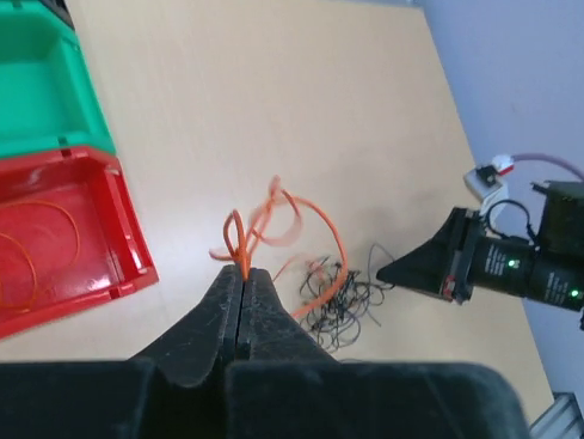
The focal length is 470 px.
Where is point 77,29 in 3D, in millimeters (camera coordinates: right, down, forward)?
(-213, -188, 451)

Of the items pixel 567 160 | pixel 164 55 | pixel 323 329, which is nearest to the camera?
pixel 164 55

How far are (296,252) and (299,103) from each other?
0.643 feet

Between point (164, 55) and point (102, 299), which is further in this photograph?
point (164, 55)

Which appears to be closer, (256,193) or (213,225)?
(213,225)

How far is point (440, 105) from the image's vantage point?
79.2cm

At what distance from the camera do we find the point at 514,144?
79.4 cm

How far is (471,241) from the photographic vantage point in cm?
49.9

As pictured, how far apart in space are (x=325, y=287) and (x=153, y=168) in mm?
243

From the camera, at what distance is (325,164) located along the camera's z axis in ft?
1.988

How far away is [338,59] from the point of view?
0.669 m

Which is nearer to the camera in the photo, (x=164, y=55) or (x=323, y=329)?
(x=164, y=55)

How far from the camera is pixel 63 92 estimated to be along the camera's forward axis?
1.360ft

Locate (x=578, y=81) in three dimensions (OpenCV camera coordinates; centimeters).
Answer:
(41.9, -20.1, 70.6)

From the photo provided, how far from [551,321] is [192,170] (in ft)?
2.196

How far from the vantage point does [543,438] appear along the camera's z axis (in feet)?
2.432

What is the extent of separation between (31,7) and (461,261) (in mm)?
459

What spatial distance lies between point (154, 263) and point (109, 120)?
5.80 inches

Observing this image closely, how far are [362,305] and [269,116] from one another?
26.0cm

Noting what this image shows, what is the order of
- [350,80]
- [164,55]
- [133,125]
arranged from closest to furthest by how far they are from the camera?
[133,125] < [164,55] < [350,80]

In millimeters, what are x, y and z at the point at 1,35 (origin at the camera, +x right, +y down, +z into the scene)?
(-234, -149, 362)

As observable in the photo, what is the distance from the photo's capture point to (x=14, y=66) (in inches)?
15.99

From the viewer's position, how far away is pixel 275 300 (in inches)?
4.37
